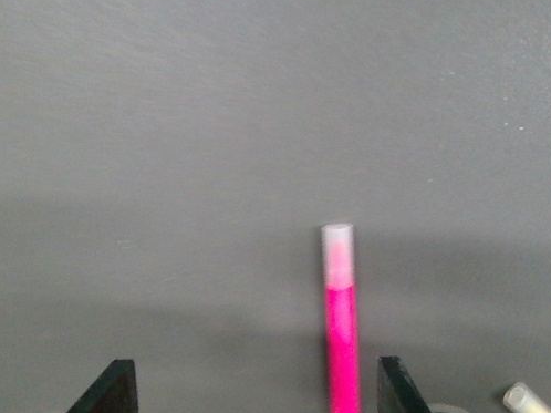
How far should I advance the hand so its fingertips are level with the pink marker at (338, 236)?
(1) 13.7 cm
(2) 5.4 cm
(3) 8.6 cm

(3) 8.6 cm

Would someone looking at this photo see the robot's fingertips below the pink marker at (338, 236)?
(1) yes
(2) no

(1) yes

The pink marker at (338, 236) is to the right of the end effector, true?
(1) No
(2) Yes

(2) Yes

